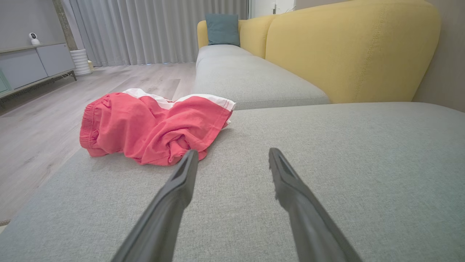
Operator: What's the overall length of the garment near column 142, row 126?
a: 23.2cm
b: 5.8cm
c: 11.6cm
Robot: a: 23.2cm
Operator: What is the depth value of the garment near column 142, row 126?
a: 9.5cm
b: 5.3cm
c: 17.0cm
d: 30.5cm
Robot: d: 30.5cm
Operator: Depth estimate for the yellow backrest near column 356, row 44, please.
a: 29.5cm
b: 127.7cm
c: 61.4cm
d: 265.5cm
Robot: c: 61.4cm
